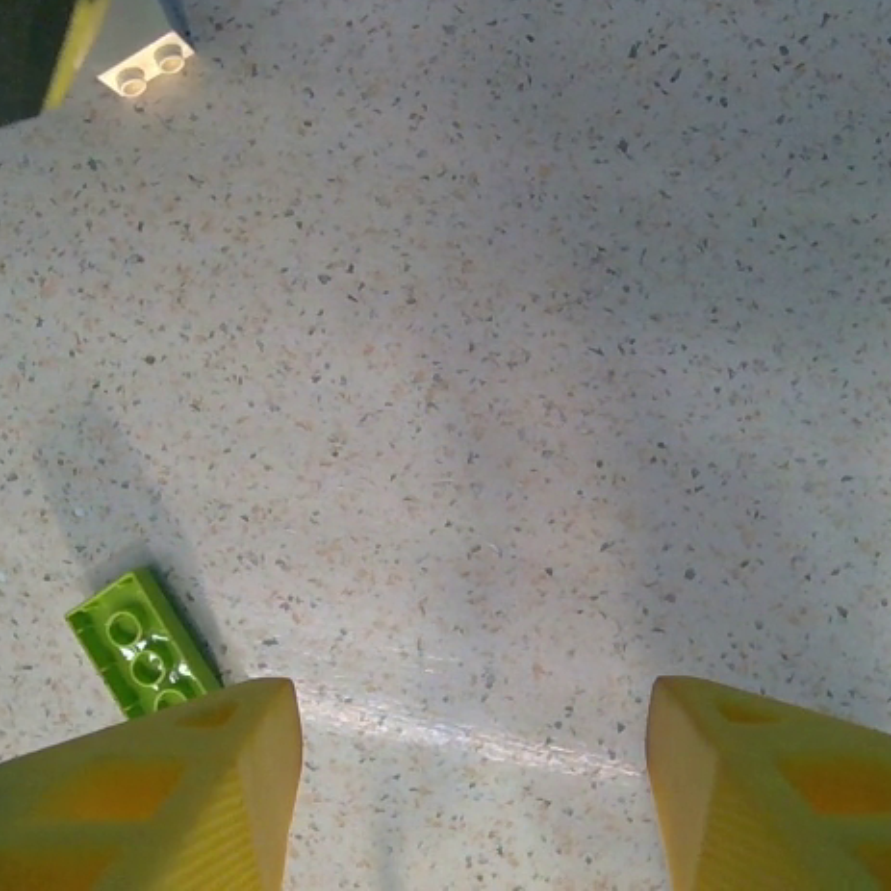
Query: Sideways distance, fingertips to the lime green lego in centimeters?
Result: left by 11.7
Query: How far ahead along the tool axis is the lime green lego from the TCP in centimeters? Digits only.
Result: 13.9
